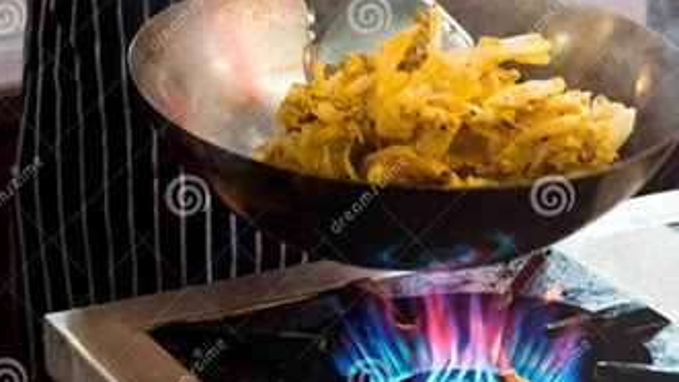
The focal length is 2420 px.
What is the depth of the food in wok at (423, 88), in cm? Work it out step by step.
Edges: (284, 96), (635, 115)
True size ~ 21.7 cm
Size in the image = sqrt((635 - 284)**2 + (115 - 96)**2) = 352 px
Distance from the camera = focal length * true size / size in the image = 2420 * 21.7 / 352 = 149.2 cm
